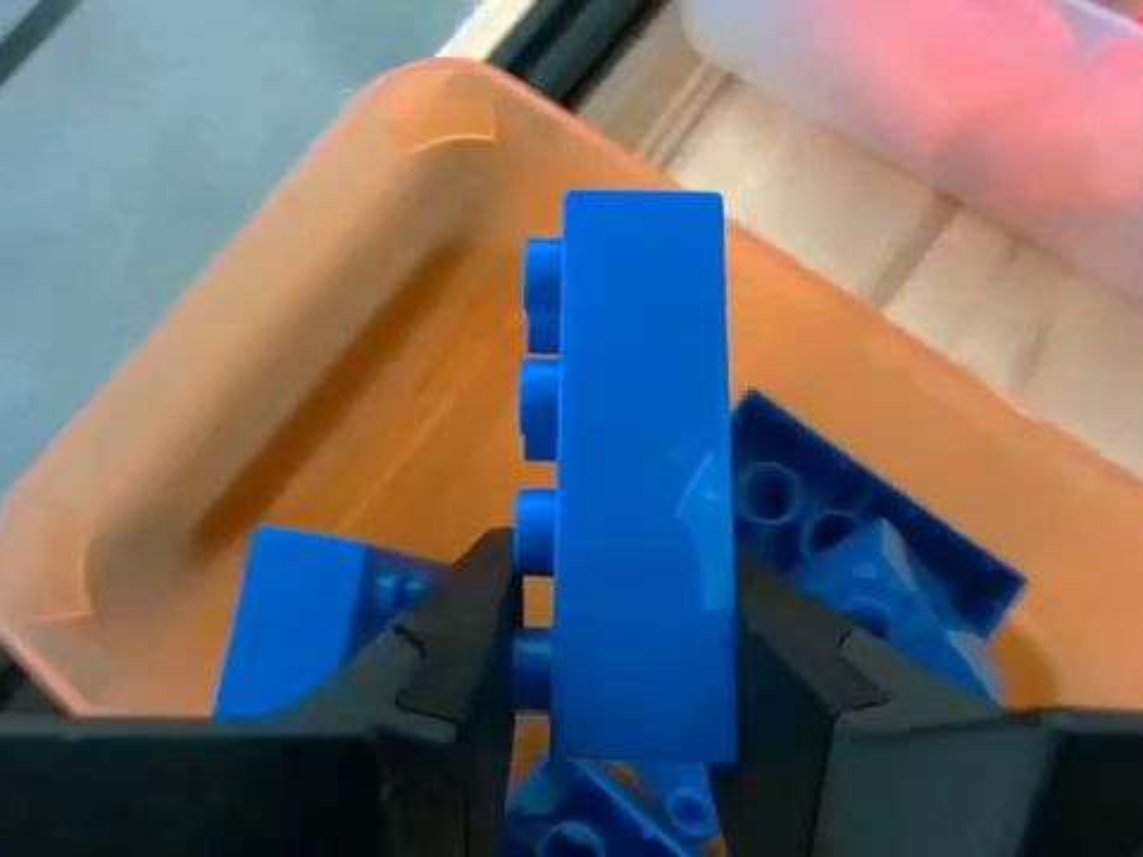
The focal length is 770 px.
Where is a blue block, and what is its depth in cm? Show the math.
Pixel: (646, 479)
Opposite edges: (619, 190), (626, 759)
Apparent size = sqrt((626 - 619)**2 + (759 - 190)**2) = 569 px
True size ~ 6.4 cm
Distance from the camera = focal length * true size / apparent size = 770 * 6.4 / 569 = 8.7 cm
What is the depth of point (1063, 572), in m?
0.168
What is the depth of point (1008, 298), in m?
0.183
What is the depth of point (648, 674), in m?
0.081
